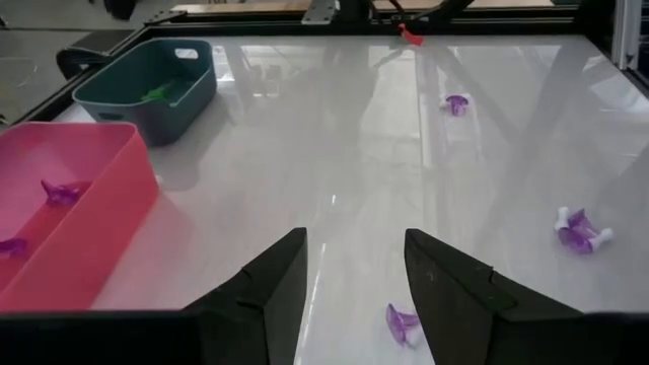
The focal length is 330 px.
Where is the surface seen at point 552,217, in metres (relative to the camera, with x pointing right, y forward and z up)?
(0.182, 0.264, -0.026)

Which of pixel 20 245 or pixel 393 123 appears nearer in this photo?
pixel 20 245

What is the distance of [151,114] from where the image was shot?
326mm

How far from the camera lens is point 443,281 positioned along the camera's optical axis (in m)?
0.078

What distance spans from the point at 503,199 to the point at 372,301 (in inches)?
5.85

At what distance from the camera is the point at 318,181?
1.014 feet

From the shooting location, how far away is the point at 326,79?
440 mm

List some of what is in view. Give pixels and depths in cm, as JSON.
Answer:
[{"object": "purple trinket", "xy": [400, 323], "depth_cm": 21.3}]

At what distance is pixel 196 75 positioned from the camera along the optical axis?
442mm

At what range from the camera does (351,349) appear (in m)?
0.205

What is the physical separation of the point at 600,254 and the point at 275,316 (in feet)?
0.901

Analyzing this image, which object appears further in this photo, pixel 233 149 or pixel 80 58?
pixel 80 58

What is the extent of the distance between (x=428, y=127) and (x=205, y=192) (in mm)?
239

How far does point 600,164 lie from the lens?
0.989 feet

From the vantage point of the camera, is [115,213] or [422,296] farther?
[115,213]

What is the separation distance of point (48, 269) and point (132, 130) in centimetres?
12.5

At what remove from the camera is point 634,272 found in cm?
22.8

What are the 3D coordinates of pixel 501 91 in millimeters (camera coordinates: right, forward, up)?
(211, 396, 114)
